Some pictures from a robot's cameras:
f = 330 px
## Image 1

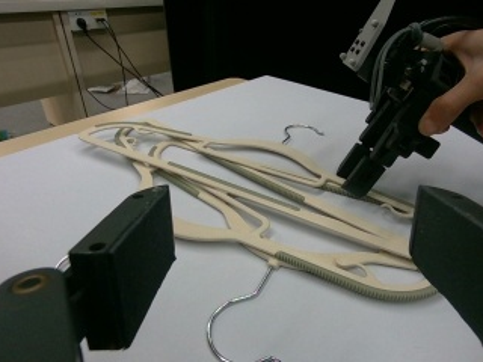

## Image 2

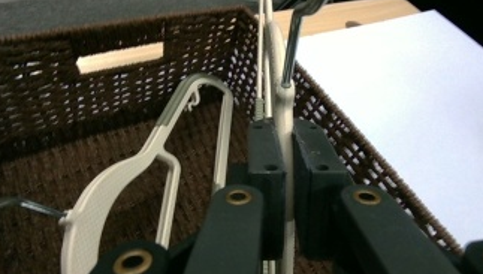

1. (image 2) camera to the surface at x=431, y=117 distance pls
roughly 0.48 meters
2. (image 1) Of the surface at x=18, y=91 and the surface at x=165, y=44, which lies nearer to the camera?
the surface at x=18, y=91
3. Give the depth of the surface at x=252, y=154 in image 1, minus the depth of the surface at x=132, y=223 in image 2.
0.11 meters
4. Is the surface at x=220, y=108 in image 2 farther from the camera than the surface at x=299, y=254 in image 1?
yes
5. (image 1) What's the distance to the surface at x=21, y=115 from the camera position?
roughly 2.23 meters
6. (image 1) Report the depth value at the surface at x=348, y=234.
roughly 0.27 meters
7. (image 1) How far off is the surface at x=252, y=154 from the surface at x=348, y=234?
roughly 0.17 meters
